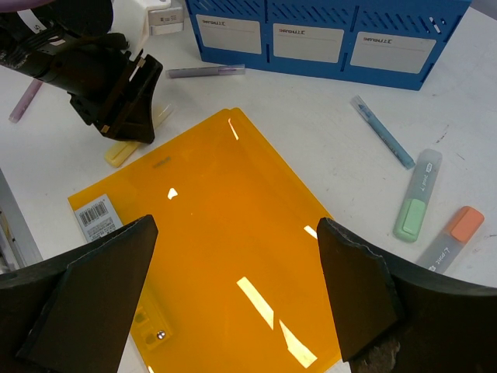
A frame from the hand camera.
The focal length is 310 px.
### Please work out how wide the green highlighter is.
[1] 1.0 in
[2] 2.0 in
[1]

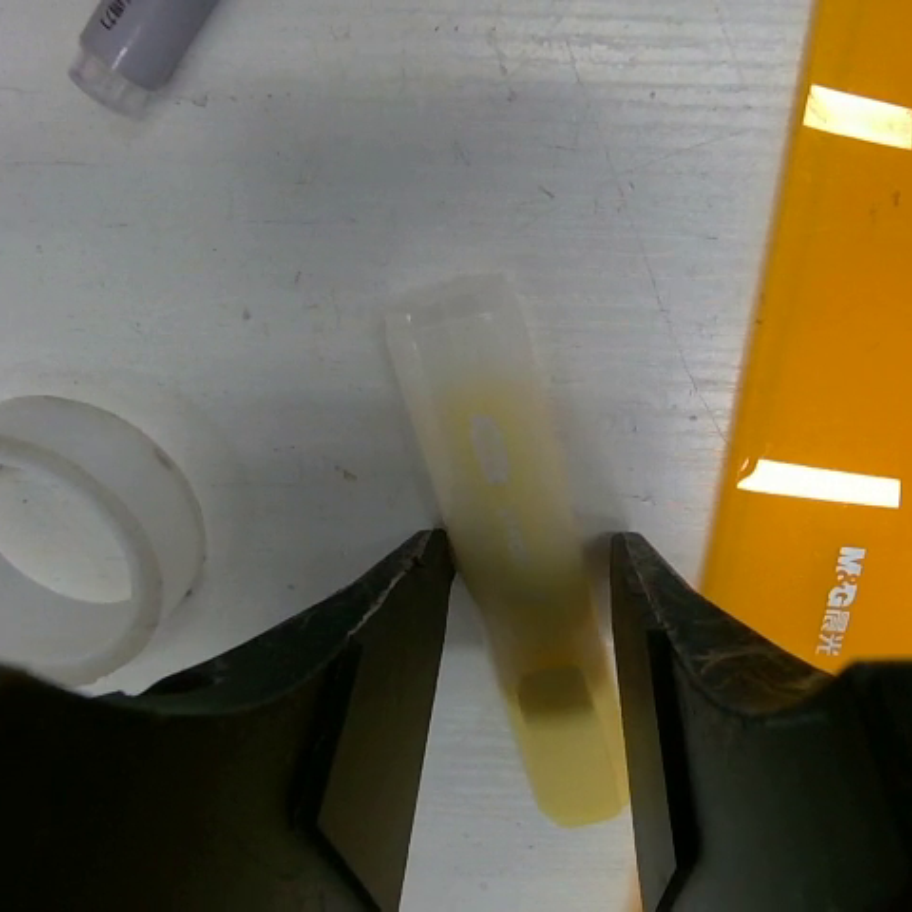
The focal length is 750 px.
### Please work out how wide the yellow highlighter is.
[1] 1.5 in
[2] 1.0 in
[2]

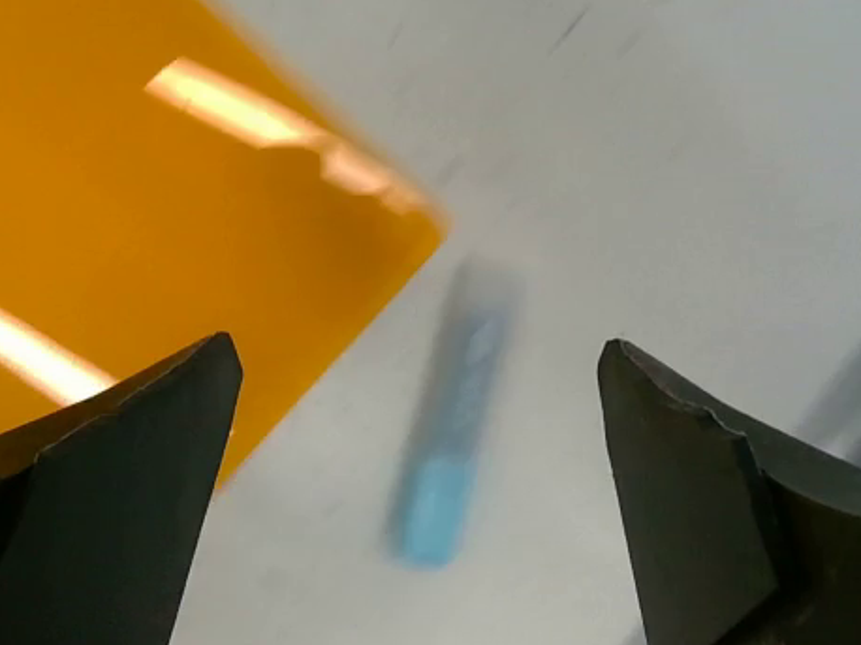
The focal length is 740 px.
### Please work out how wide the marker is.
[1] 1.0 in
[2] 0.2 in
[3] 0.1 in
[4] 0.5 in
[1]

